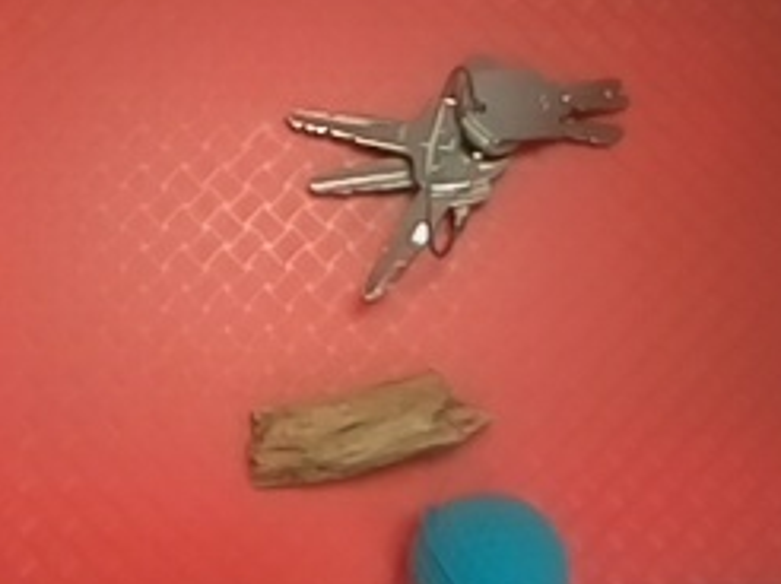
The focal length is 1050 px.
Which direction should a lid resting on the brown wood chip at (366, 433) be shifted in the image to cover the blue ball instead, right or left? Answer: right
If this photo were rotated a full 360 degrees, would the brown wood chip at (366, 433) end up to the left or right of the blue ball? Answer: left
